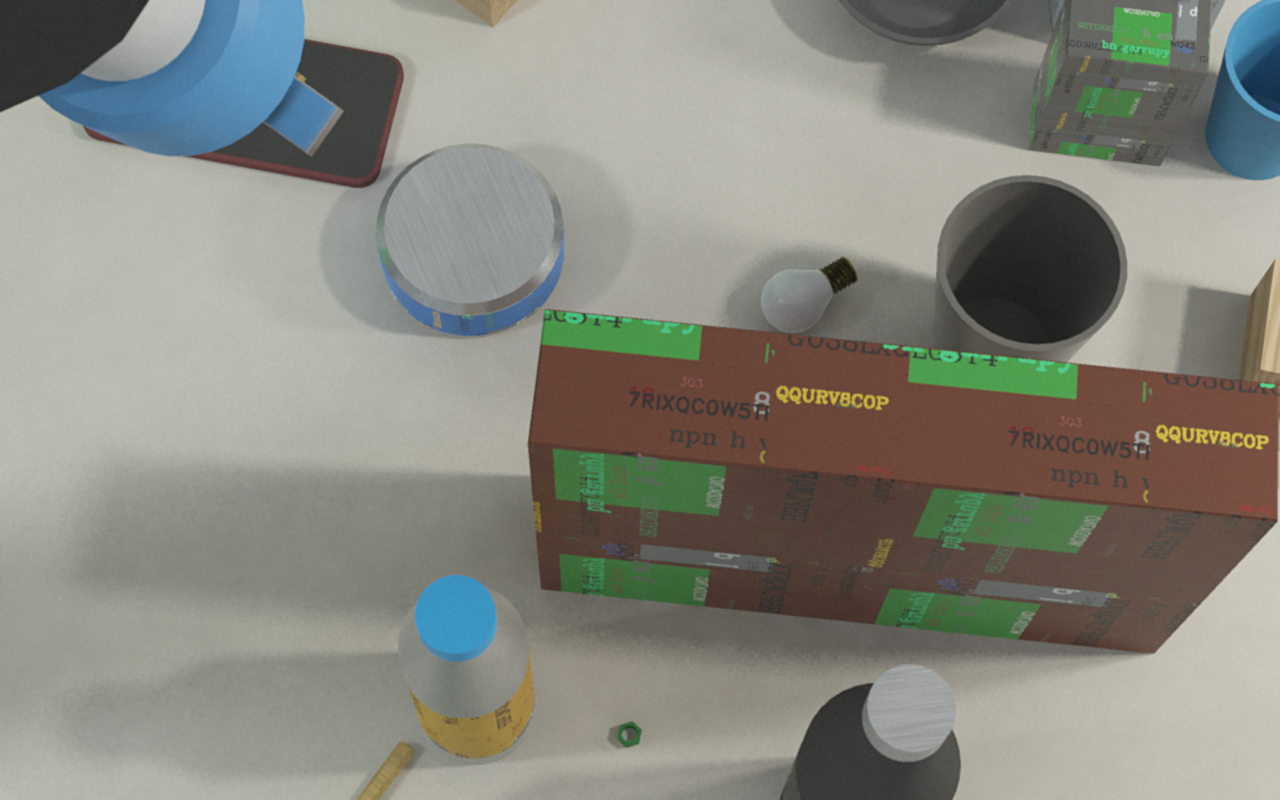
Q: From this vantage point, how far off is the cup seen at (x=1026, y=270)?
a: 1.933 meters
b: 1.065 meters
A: b: 1.065 meters
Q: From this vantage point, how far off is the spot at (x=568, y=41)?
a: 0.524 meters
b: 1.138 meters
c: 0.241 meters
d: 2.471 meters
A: b: 1.138 meters
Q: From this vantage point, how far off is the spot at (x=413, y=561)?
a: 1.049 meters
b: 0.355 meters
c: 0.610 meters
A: a: 1.049 meters
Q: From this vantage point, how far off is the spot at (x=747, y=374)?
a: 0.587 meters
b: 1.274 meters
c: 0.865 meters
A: c: 0.865 meters
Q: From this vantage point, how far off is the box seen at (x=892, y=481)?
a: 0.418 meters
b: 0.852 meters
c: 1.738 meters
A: b: 0.852 meters
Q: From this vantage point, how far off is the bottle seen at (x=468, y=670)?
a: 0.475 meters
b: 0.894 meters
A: b: 0.894 meters
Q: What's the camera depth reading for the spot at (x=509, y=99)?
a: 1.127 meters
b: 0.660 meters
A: a: 1.127 meters
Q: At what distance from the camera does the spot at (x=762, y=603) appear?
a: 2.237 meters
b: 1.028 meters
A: b: 1.028 meters
